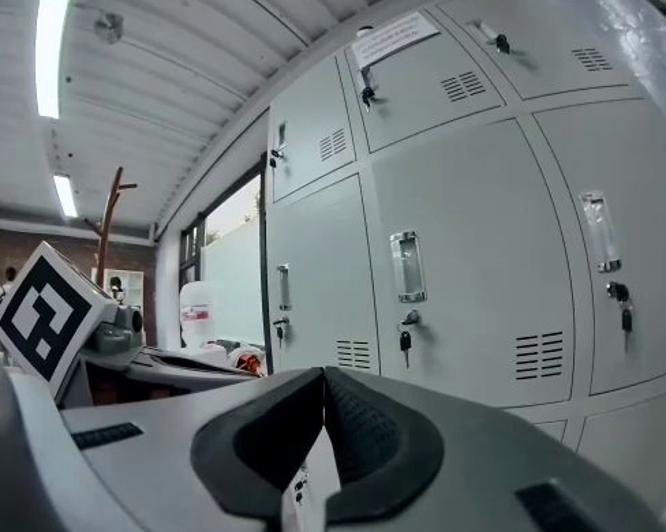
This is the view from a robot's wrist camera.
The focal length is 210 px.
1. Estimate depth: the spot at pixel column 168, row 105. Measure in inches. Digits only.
49.3
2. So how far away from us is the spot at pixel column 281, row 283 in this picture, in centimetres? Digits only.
48.0
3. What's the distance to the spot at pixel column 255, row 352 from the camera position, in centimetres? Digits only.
149.3
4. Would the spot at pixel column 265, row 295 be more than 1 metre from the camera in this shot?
Yes
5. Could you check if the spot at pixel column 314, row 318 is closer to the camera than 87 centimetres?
Yes
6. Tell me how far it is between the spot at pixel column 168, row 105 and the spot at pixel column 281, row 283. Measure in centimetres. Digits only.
214.4
